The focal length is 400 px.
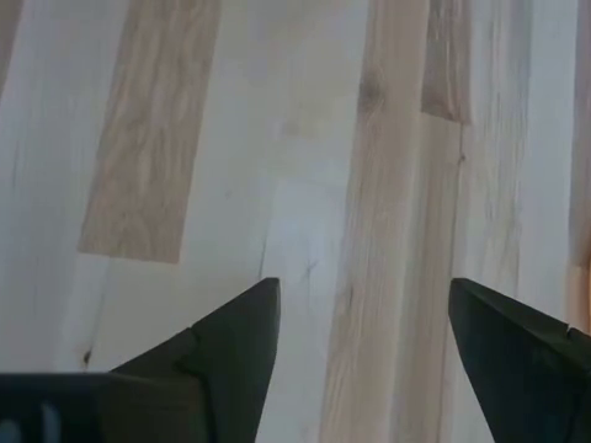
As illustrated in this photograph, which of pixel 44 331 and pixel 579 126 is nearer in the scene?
pixel 44 331

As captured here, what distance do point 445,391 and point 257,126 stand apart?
197 mm

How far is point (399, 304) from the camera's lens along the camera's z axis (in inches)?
9.39

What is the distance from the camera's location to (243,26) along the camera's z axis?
0.231 metres

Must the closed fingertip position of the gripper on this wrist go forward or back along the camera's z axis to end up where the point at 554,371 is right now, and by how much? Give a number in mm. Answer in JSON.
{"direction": "back", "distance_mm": 47}

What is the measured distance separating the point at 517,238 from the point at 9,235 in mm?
294

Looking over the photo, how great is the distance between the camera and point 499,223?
0.261m

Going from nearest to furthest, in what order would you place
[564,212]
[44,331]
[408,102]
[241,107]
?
[44,331], [241,107], [408,102], [564,212]

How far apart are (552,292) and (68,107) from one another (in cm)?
31.8

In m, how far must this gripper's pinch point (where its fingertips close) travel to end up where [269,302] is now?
0.030

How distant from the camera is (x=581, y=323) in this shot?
271 mm

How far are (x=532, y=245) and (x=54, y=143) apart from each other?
29.5 cm

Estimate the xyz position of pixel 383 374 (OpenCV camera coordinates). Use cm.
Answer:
(5.2, 9.1, 23.2)

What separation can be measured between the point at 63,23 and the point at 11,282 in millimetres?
128

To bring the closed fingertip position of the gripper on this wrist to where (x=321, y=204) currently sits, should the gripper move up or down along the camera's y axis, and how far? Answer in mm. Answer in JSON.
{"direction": "up", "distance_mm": 29}

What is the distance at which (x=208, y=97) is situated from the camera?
0.223 m

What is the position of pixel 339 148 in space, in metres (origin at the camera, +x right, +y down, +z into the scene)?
(0.027, -0.044, 0.239)

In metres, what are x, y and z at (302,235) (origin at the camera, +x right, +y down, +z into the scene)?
(0.004, 0.008, 0.228)

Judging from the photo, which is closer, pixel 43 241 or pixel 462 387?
pixel 43 241

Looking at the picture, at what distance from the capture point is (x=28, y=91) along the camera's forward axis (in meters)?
0.202

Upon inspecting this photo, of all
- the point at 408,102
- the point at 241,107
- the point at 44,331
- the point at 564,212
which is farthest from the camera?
the point at 564,212

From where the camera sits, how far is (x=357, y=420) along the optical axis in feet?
0.741

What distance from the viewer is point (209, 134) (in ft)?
0.726

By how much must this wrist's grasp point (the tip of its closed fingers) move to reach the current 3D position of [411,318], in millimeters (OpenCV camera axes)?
(52, 40, 132)

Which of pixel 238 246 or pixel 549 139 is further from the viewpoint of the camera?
pixel 549 139

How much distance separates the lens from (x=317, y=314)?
226 millimetres

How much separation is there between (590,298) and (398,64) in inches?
8.49
